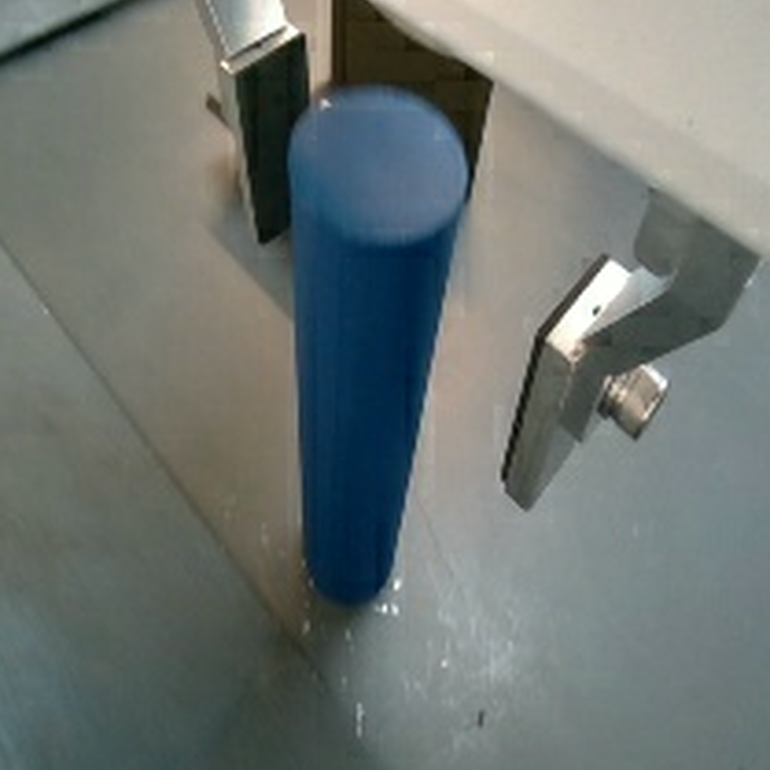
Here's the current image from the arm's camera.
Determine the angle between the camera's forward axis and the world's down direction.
39 deg

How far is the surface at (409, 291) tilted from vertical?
1 deg

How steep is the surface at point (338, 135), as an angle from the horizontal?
1 deg

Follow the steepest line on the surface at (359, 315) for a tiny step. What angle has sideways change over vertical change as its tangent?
1 deg

